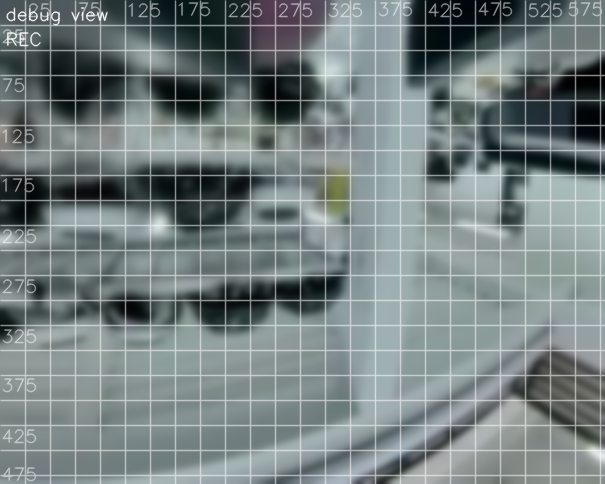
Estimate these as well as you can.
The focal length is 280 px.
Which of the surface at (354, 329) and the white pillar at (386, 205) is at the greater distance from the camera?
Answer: surface at (354, 329)
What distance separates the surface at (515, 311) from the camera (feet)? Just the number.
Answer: 7.2
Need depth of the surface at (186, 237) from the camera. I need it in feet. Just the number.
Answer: 4.7
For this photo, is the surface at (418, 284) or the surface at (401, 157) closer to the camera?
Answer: surface at (401, 157)
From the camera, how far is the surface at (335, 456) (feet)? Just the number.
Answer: 4.4
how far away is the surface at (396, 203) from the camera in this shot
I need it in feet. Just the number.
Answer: 3.4
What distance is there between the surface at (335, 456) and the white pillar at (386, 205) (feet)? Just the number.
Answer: 4.4
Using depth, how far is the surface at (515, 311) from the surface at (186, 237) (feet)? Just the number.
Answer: 9.0
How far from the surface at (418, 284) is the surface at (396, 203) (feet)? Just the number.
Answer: 8.6
